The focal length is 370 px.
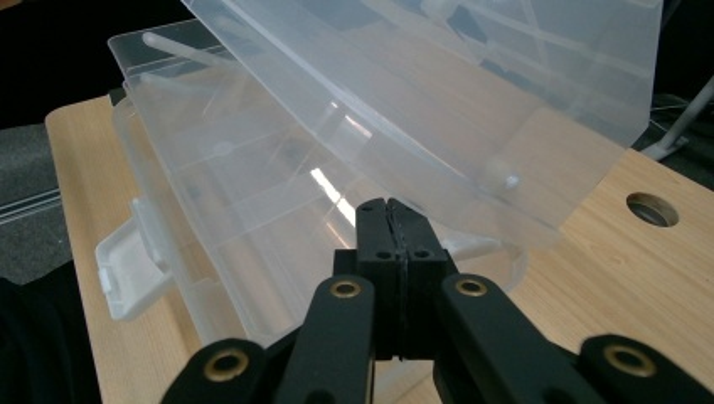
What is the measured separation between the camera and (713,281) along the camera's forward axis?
32.8 cm

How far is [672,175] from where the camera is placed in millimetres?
423

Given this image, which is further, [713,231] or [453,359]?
[713,231]

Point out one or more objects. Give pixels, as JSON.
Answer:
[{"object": "inner tray", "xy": [255, 192]}]

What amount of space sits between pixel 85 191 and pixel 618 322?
0.524 metres

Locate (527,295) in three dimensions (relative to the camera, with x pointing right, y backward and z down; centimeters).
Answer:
(14.9, -31.5, 8.0)

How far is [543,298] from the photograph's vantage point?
12.34 inches

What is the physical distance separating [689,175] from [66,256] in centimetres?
215.2

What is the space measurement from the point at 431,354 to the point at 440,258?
0.022m

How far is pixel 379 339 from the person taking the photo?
82 millimetres

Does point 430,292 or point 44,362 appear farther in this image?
point 44,362

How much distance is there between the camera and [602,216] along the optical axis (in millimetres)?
378

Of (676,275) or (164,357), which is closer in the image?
(164,357)

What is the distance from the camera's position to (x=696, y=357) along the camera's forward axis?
0.927 feet

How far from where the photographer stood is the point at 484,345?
5.6 centimetres

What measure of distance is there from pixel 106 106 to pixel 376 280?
0.552 m

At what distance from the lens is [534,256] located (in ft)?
1.123

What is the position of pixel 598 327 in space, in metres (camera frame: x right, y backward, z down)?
(0.199, -0.297, 0.102)
